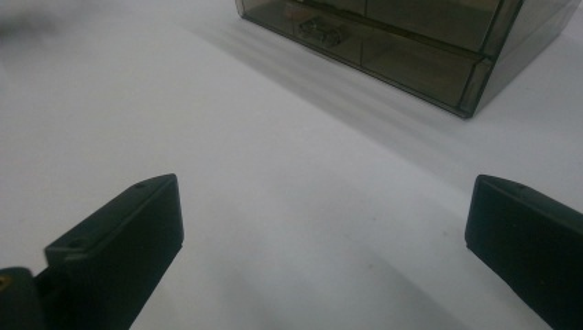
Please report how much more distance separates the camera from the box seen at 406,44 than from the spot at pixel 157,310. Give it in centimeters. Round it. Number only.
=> 5
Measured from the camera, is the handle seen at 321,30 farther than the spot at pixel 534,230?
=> yes
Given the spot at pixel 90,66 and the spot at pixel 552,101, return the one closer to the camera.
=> spot at pixel 552,101
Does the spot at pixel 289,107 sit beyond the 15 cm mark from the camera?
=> yes
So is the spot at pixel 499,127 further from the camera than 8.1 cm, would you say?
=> yes
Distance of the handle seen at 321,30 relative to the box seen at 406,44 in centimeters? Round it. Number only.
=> 7
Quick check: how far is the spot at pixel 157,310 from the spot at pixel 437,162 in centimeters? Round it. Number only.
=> 15
